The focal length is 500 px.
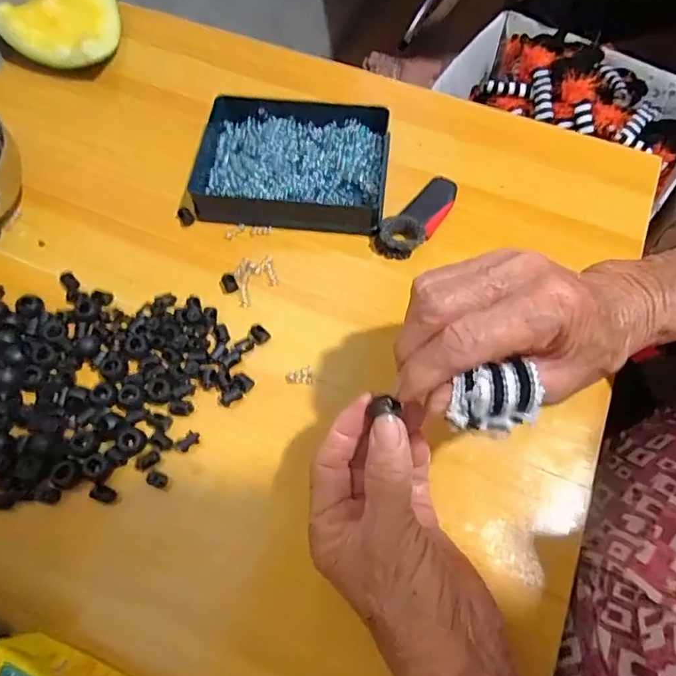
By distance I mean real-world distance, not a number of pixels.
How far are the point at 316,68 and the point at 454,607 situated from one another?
45.3 cm

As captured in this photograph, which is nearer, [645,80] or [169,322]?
[169,322]

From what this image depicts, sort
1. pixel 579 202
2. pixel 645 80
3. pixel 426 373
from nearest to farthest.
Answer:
pixel 426 373, pixel 579 202, pixel 645 80

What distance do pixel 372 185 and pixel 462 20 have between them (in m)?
0.932

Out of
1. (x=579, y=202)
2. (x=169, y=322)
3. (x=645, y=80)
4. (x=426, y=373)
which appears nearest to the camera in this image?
(x=426, y=373)

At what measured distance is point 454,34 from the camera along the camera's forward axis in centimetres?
112.4

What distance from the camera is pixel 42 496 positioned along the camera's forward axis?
31.3 cm

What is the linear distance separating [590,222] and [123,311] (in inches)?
14.31

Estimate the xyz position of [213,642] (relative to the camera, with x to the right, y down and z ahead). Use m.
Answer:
(-0.067, 0.166, 0.279)

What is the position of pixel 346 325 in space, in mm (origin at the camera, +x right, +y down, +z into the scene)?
(7, -10, 361)

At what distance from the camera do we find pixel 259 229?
39.5cm

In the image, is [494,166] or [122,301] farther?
[494,166]

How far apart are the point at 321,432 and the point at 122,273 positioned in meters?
0.196

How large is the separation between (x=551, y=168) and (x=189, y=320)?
0.319 m

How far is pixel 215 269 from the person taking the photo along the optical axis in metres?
0.383

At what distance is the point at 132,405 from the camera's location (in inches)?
13.23

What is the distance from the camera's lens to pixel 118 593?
0.293 m

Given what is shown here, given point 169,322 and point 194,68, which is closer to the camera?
point 169,322

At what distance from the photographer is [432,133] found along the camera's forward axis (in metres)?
0.436

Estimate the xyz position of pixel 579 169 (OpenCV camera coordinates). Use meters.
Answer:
(0.206, -0.143, 0.416)

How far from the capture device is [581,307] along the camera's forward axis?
211mm

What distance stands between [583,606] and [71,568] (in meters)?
0.302

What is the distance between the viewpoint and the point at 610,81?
735mm
